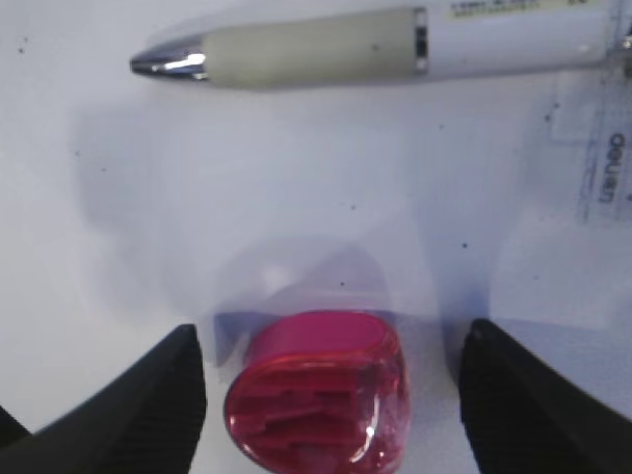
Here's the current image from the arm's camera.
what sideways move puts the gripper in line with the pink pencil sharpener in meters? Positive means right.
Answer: -0.003
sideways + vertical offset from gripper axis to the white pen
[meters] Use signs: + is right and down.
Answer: [0.012, -0.065]
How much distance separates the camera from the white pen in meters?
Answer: 0.089
